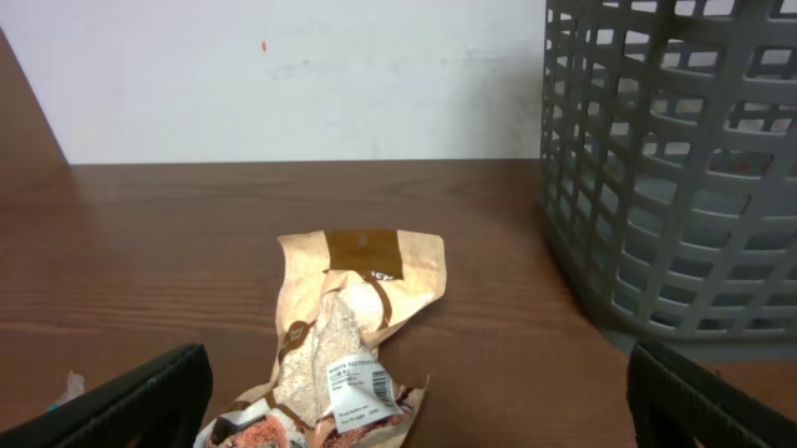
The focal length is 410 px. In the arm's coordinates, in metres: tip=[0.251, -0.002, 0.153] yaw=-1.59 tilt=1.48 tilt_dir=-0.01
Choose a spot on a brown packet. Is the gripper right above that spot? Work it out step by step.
Brown packet: at (371, 269)
Spot straight below the gripper: below the image
Gap right in the image ~ -0.028 m
Gap up in the image ~ 0.207 m
Image right, in the arm's axes = (cos(yaw), sin(yaw)) = (cos(-1.59), sin(-1.59)) = (-0.019, -1.000)
Image up, in the arm's axes = (-sin(yaw), cos(yaw)) = (1.000, -0.019)
Move = gap right * image right + gap up * image up = -0.028 * (-0.019, -1.000) + 0.207 * (1.000, -0.019) = (0.208, 0.024) m
New position = tip + move = (0.251, -0.002) + (0.208, 0.024) = (0.459, 0.022) m
Distance to move = sqrt(0.208**2 + 0.024**2) = 0.209 m
Lined up (within 0.02 m)? 0.209 >= 0.02, so no
